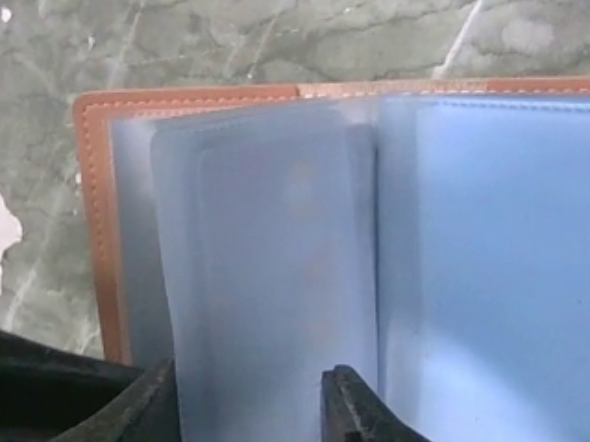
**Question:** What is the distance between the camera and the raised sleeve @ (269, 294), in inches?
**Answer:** Roughly 5.9 in.

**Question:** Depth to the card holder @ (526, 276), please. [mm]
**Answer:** Maybe 147 mm.

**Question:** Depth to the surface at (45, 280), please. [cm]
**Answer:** Looks like 22.9 cm.

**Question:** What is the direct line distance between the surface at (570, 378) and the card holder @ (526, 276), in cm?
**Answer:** Estimated: 2.2 cm.

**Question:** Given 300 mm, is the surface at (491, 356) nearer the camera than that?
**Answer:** yes

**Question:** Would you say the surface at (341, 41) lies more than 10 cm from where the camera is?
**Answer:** yes

